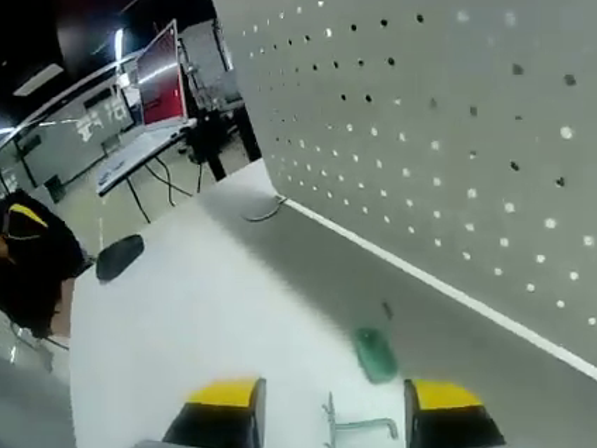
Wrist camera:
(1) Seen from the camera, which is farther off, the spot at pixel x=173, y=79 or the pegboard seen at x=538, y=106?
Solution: spot at pixel x=173, y=79
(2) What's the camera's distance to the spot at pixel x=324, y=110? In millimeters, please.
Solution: 235
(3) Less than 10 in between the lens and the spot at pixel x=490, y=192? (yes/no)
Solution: Yes
